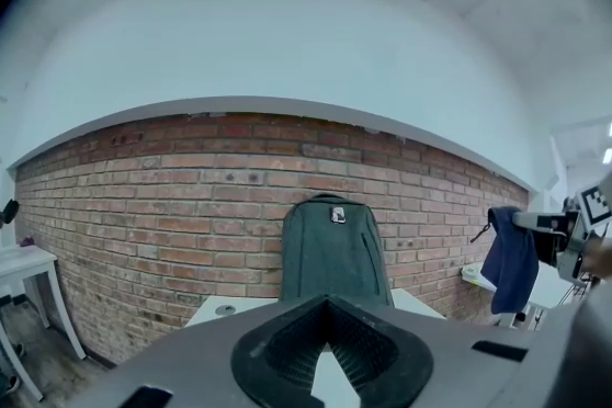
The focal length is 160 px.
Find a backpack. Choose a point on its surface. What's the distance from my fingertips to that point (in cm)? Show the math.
Where the fingertips would meet: at (332, 291), depth ≈ 11.0 cm
Backpack: at (332, 246), depth ≈ 40.8 cm
Forward = object depth - fingertip depth = 40.8 - 11.0 = 29.8 cm
Right of the fingertips ≈ 2.2 cm
Down from the fingertips ≈ 2.3 cm
Straight-line distance = √(forward² + right² + down²) = √(29.8² + 2.2² + 2.3²) = 30.0 cm
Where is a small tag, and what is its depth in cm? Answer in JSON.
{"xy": [337, 211], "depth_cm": 50.9}
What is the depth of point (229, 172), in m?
0.526
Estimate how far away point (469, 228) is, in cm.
76.8
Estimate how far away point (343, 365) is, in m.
0.084
